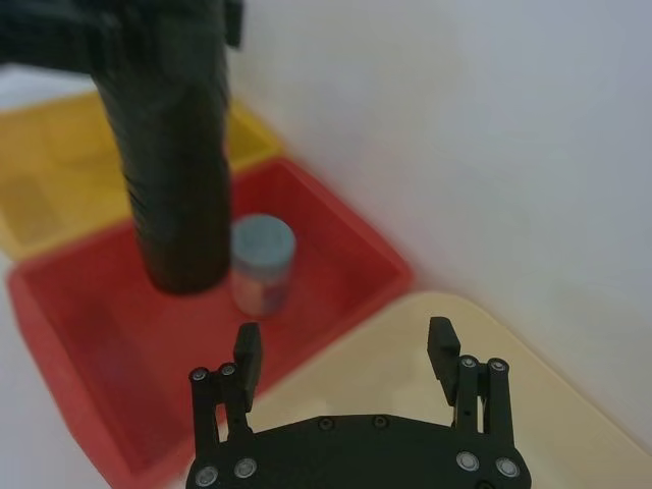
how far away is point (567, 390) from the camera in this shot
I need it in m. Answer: approx. 0.267 meters
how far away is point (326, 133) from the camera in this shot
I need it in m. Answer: approx. 0.382 meters
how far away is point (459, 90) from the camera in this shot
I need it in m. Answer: approx. 0.260 meters
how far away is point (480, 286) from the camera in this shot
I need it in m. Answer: approx. 0.313 meters
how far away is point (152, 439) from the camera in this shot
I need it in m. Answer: approx. 0.279 meters
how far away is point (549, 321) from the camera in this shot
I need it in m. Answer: approx. 0.278 meters
